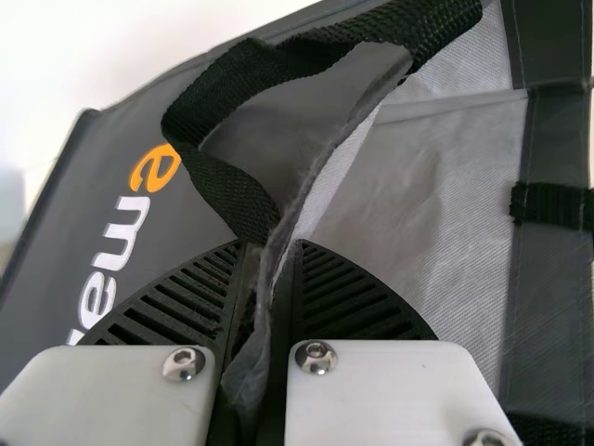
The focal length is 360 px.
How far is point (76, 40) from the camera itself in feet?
1.238

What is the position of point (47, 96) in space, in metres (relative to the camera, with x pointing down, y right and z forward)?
(-0.142, -0.294, 0.422)

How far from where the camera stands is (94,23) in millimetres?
368

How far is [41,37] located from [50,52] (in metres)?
0.018

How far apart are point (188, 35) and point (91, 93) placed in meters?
0.141

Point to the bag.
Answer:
(372, 185)

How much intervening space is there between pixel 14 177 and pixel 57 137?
0.109 metres

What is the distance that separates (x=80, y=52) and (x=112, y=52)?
0.032 m

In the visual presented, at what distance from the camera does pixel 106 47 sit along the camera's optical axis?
394mm

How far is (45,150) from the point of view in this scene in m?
0.491

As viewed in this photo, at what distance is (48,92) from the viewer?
41.9 cm

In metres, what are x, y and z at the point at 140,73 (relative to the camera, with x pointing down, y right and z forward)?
(-0.173, -0.189, 0.435)

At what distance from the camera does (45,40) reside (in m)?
0.368

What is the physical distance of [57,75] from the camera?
0.404 meters

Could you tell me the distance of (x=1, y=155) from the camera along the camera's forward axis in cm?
47.6
